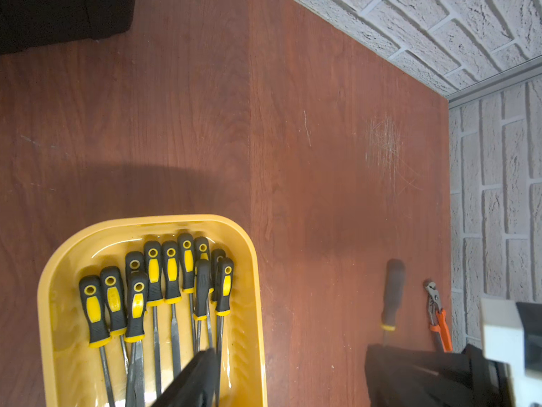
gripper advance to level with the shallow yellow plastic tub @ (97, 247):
0.13 m.
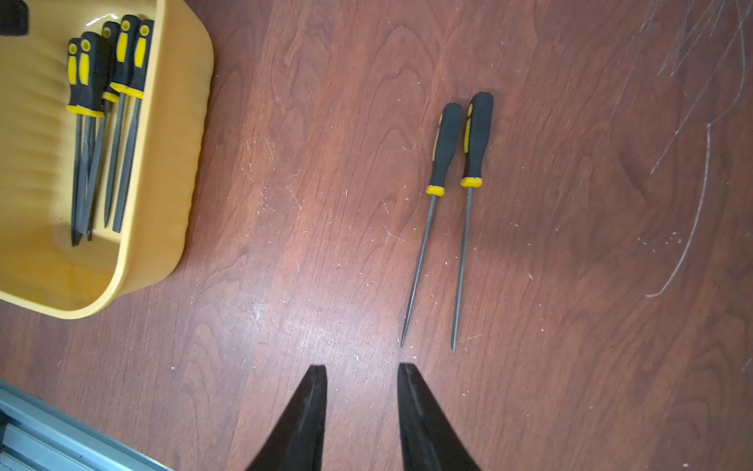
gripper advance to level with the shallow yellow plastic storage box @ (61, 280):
0.11 m.
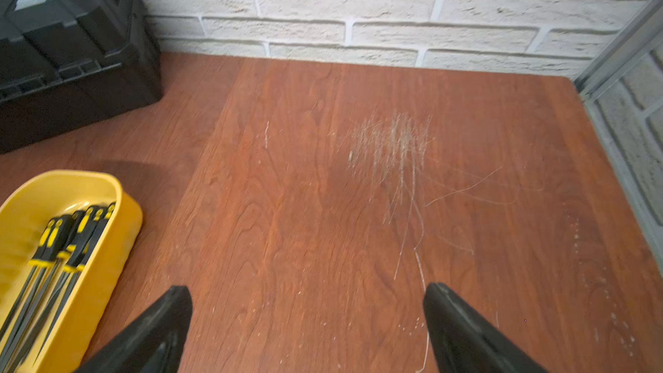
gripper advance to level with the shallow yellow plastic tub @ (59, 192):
0.23 m.
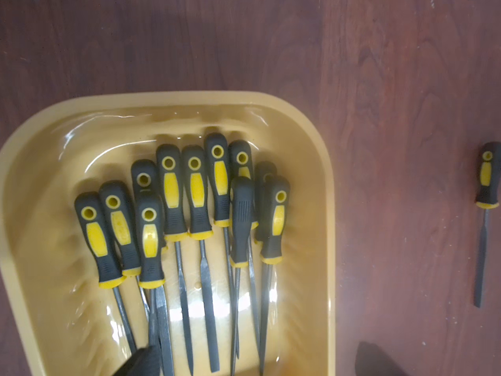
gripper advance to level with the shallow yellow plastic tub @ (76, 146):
0.09 m.
